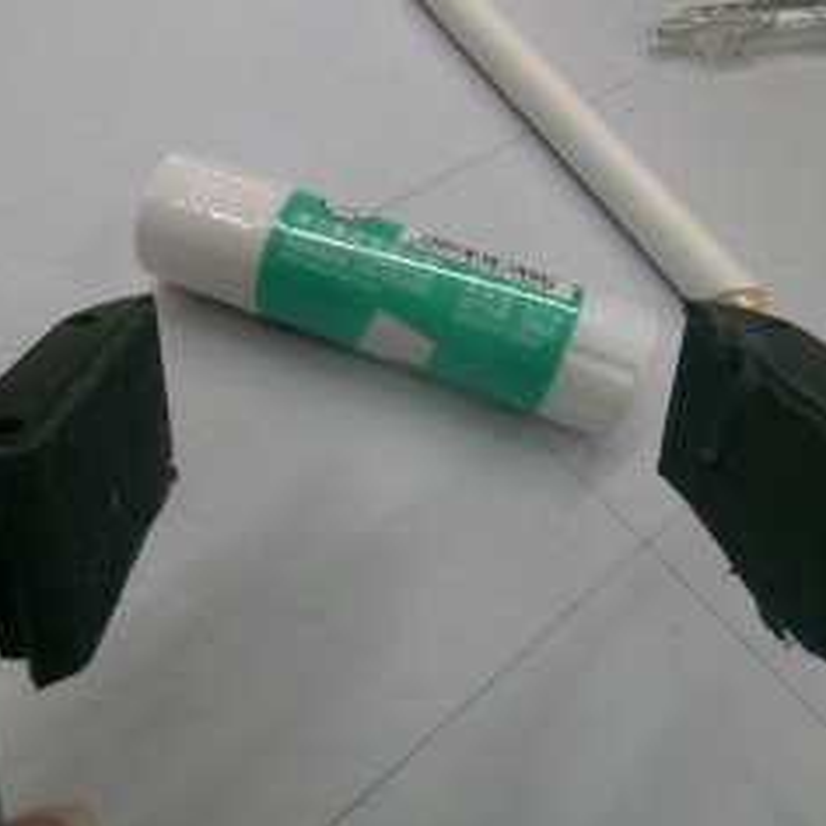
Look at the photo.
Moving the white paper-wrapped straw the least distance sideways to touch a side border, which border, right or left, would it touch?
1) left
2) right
2
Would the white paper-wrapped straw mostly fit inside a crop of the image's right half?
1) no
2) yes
2
